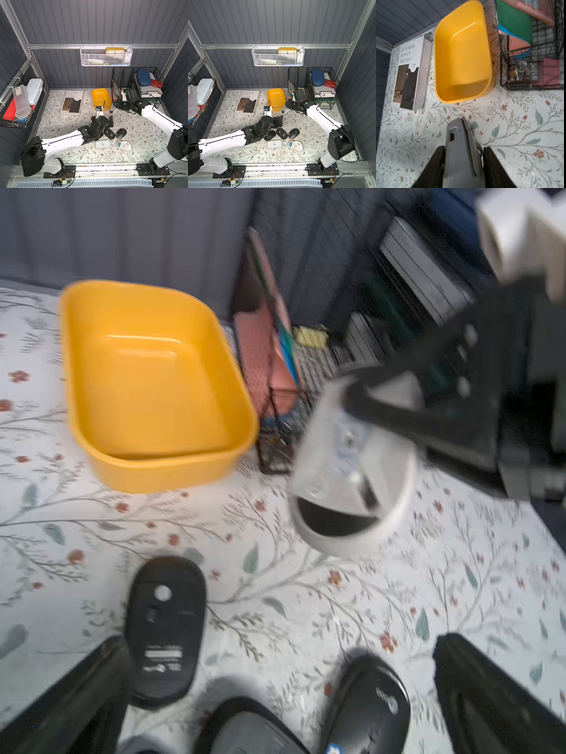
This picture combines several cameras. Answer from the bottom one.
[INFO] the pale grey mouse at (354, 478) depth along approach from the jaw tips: 3 in
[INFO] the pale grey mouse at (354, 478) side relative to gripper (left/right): right
